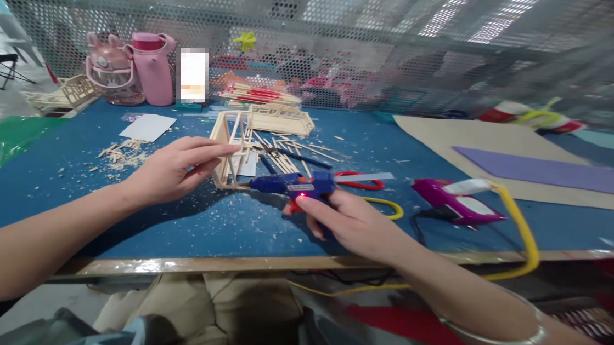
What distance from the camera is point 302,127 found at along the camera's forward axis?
490mm

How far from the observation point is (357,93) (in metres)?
0.719

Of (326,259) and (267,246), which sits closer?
(267,246)

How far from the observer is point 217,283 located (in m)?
0.289

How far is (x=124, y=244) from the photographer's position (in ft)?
0.458

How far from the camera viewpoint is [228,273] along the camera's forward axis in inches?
11.68

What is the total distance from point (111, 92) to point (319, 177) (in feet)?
1.870

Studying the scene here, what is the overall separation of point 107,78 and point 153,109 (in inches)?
5.12

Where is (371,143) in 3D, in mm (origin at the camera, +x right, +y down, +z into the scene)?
(150, -103, 573)

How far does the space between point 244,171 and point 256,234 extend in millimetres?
135

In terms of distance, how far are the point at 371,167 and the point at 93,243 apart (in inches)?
20.07

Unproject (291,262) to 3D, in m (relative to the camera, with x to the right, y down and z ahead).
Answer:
(-0.020, 0.142, 0.230)

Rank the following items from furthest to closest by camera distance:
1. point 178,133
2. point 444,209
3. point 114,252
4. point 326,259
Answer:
point 444,209 → point 178,133 → point 326,259 → point 114,252

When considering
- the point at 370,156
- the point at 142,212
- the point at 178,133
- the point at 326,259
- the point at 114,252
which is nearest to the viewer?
the point at 114,252

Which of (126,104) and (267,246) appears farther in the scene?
(126,104)

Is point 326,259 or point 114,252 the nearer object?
point 114,252

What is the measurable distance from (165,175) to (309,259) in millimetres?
216

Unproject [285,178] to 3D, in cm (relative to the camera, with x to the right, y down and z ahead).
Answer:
(-2.4, 1.0, 21.9)

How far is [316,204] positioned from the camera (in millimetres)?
211

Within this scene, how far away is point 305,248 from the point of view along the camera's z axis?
0.250 m

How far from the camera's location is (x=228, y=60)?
0.512 metres

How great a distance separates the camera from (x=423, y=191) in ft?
1.420

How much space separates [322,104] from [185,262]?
2.283 ft
